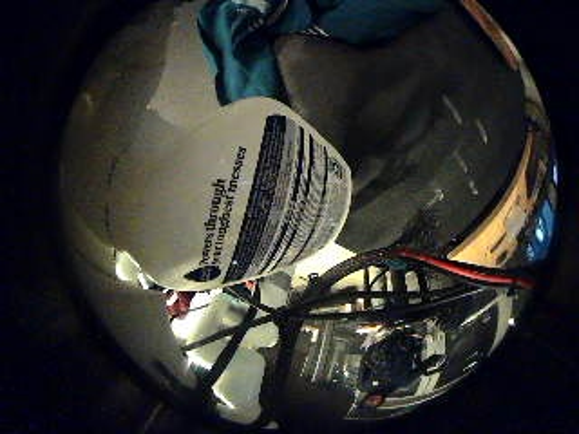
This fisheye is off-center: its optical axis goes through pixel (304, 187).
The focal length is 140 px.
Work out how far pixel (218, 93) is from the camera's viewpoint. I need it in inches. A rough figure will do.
6 in.

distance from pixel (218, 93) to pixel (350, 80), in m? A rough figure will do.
0.19 m.

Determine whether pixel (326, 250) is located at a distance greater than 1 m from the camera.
Yes.

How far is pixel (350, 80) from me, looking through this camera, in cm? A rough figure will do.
14 cm.

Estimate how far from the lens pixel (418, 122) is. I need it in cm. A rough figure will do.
14 cm.

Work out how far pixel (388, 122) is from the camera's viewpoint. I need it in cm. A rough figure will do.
15 cm.

